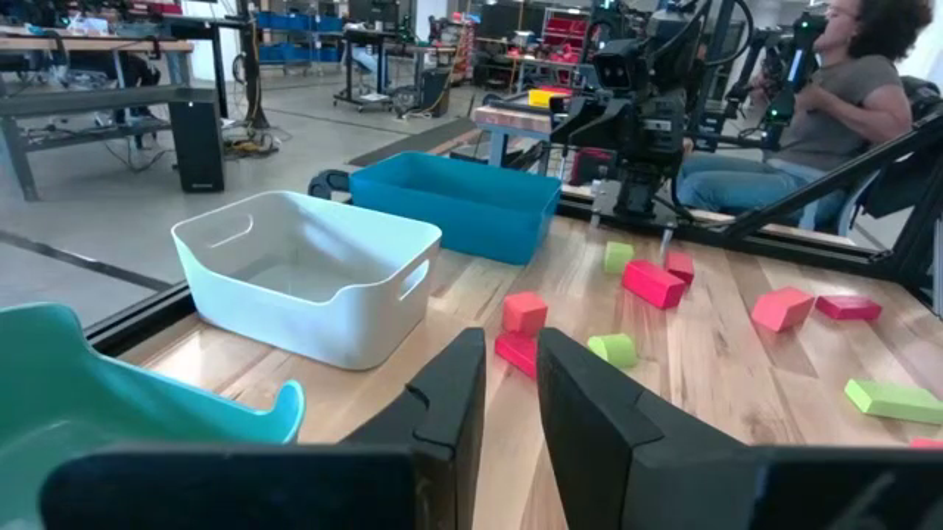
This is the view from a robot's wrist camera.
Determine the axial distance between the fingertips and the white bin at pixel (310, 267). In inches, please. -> around 14.6 in
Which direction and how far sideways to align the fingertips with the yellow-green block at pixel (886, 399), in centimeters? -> right by 32.2 cm
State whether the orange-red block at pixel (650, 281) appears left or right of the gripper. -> right
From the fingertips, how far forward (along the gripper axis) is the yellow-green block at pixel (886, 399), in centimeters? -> around 22.8 cm
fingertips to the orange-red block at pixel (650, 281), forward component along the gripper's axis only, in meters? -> around 0.383 m
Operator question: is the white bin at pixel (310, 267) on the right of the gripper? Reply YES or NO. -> NO
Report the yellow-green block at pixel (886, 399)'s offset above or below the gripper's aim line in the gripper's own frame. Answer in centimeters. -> down by 17.4 cm
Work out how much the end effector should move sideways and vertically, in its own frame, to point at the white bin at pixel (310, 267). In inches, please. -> left by 7.2 in, then down by 4.4 in
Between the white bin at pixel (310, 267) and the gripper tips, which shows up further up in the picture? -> the white bin at pixel (310, 267)
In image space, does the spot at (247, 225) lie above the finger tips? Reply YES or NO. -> YES
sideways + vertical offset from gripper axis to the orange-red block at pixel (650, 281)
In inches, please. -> right by 7.0 in, then down by 5.2 in
